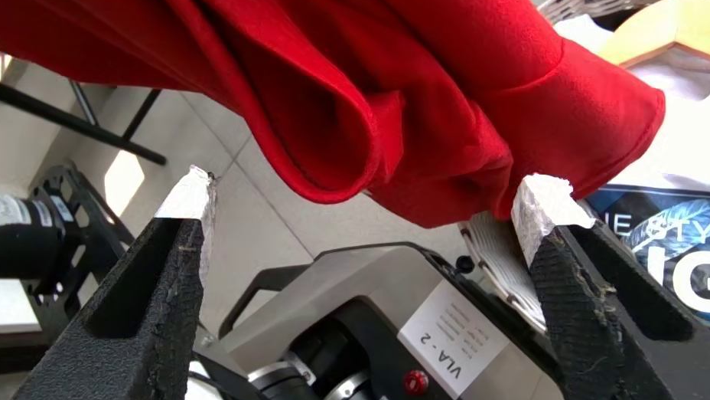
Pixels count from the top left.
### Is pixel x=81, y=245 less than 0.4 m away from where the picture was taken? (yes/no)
no

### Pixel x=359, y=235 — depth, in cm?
98 cm

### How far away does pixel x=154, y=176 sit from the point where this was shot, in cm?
137 cm

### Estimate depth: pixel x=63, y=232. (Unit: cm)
51 cm

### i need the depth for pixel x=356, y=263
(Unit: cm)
68 cm

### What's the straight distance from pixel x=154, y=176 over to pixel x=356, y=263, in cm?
91 cm

